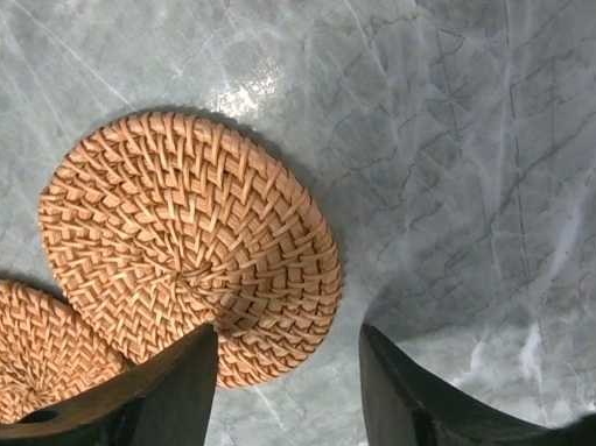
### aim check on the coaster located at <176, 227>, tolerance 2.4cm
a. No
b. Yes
a.

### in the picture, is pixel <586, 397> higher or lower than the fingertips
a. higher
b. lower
b.

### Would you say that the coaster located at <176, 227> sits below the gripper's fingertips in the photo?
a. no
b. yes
a.

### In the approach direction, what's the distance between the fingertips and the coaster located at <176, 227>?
1.9cm

